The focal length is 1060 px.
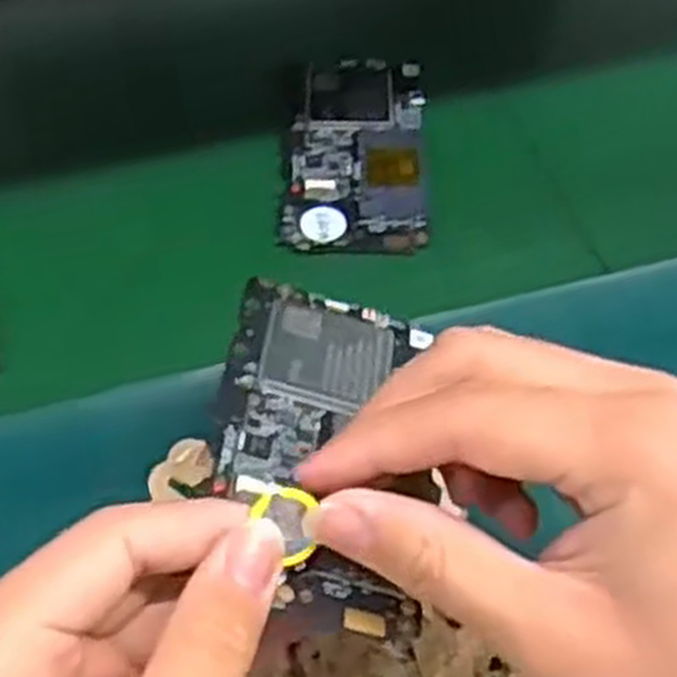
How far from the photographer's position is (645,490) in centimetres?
23.6

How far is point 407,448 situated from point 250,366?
83 millimetres

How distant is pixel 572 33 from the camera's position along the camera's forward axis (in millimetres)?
855

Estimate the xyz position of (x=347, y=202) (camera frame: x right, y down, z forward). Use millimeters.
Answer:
(4, -61, 475)

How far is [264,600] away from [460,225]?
9.91 inches

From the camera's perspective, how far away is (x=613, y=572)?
0.243m

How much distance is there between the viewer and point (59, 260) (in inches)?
17.73

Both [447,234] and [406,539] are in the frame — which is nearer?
[406,539]

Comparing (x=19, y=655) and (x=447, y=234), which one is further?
(x=447, y=234)

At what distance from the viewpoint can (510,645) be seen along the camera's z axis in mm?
251

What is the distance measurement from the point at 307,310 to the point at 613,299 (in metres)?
0.154

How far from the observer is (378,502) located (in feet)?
0.860

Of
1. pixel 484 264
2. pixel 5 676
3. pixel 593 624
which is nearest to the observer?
pixel 5 676

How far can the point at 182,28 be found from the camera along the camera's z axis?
30.67 inches

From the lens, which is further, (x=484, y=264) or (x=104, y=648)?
(x=484, y=264)

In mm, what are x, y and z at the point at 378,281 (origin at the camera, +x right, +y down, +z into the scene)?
(17, -24, 452)

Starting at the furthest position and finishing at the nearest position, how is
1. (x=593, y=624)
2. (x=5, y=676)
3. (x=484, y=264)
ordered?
(x=484, y=264) > (x=593, y=624) > (x=5, y=676)

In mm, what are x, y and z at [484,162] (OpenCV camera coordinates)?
(67, -81, 490)

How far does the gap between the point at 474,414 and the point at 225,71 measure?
1.941ft

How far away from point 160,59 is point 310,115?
288 mm

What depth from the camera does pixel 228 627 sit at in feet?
0.815

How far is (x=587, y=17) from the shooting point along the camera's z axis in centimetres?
84.7

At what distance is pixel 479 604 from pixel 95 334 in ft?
0.768
